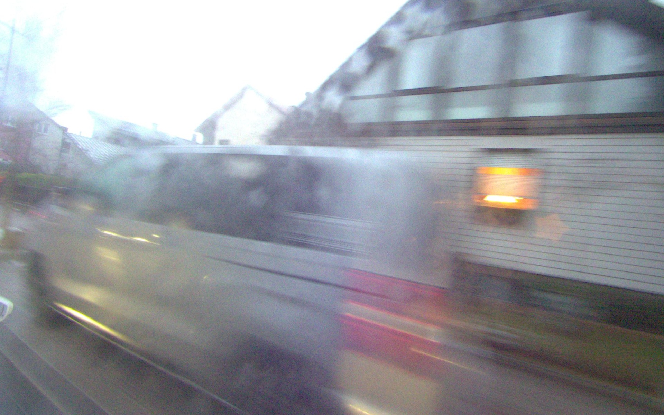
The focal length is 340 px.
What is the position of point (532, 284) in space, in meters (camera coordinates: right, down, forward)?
(3.86, 1.26, 6.62)

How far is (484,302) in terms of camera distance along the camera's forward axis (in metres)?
7.06

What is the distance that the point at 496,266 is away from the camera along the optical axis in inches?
276

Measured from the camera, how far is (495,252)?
7055 millimetres

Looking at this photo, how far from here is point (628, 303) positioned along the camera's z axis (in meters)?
5.84

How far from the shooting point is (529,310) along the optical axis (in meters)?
6.65

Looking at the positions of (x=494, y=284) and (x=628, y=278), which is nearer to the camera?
(x=628, y=278)

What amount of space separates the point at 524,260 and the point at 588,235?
1.15m

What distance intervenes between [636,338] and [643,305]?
1.99ft

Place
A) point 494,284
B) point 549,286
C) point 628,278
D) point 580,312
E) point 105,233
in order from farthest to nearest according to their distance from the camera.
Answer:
point 494,284 > point 628,278 > point 549,286 > point 580,312 > point 105,233

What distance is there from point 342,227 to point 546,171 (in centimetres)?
651

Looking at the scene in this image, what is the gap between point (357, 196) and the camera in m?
1.77

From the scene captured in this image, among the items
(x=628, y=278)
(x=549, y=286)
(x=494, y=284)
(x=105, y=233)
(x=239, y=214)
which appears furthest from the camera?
(x=494, y=284)

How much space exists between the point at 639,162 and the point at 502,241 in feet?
8.44

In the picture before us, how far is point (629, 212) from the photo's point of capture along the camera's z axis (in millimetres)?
6000

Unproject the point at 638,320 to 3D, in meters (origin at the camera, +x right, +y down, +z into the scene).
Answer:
(5.16, 1.68, 5.77)

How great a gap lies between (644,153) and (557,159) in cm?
127

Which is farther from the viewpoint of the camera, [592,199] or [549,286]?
[592,199]

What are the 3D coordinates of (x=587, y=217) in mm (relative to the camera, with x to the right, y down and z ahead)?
(4695, 9, 6318)

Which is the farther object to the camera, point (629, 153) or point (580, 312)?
point (629, 153)

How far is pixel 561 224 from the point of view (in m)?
6.50

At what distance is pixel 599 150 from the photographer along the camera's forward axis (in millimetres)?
6295

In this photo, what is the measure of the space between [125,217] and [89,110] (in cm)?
575
